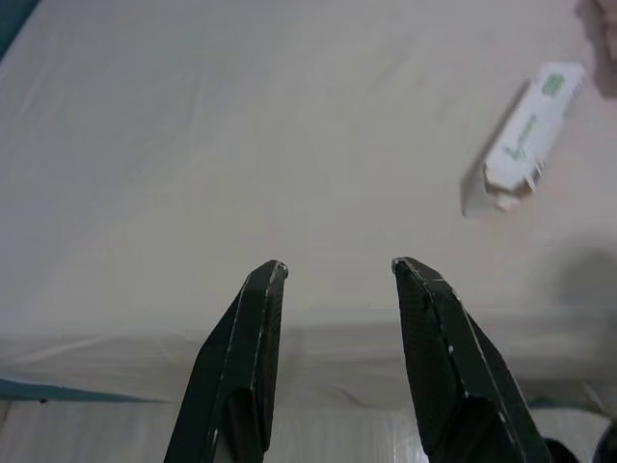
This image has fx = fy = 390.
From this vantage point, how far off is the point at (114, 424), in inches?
I'd say 32.1 inches.

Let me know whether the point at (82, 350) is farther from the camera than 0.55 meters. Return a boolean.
False

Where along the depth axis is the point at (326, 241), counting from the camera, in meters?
I'd say 0.350 meters.

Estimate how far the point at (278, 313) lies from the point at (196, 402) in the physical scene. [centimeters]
Just about 3.5 centimeters.

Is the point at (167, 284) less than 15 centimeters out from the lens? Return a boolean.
False

